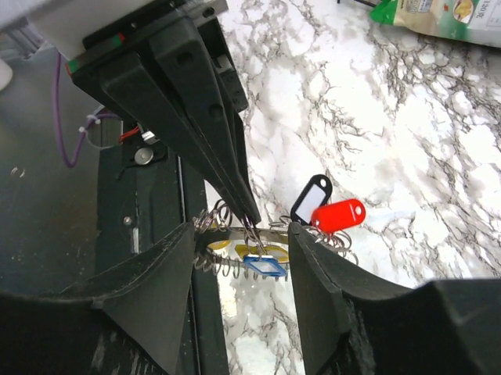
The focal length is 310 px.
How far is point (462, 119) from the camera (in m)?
0.40
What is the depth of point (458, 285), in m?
0.03
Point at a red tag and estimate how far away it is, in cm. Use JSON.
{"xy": [347, 214], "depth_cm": 23.2}
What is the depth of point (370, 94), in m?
0.44
